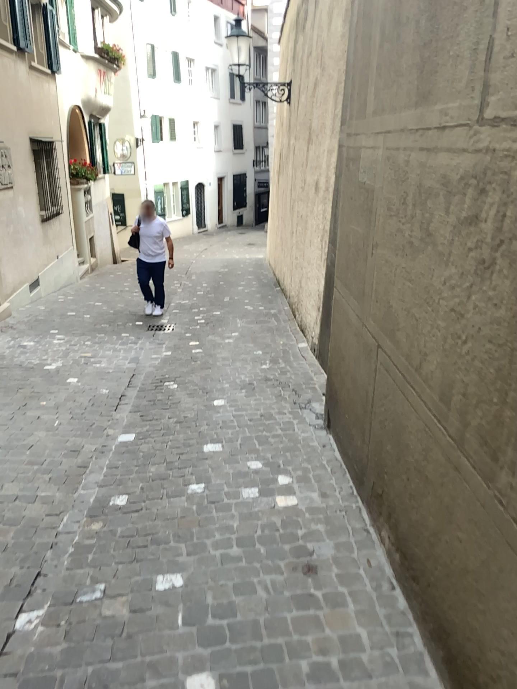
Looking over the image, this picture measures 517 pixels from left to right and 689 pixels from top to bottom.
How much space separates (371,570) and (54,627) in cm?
123

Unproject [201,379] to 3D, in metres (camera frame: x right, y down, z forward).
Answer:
(-0.47, 0.36, 4.88)

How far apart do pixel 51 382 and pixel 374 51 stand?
3598 millimetres

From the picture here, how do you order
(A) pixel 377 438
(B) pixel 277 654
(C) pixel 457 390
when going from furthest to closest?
1. (A) pixel 377 438
2. (B) pixel 277 654
3. (C) pixel 457 390

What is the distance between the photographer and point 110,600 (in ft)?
7.21

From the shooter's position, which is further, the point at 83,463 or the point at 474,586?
the point at 83,463

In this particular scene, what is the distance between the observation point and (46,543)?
2574 mm

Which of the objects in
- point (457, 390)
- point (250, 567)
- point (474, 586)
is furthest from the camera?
point (250, 567)

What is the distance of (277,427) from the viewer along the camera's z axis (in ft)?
12.5

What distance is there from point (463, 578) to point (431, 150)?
52.8 inches

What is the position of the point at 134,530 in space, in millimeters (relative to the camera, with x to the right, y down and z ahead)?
(-573, 903, 2670)

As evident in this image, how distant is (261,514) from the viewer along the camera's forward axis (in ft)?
9.09

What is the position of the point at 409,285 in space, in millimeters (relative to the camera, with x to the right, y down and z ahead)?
(571, -194, 2150)

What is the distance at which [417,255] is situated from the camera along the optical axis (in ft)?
6.73

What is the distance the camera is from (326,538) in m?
2.56

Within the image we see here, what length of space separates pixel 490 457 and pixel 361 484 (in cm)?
153

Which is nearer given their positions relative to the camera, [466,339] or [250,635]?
[466,339]

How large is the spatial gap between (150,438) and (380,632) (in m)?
2.08

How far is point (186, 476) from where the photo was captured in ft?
10.4

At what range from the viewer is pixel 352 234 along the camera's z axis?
313 cm

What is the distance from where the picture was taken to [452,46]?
1.73 m

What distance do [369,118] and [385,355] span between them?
119 cm

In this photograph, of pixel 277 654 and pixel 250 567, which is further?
pixel 250 567
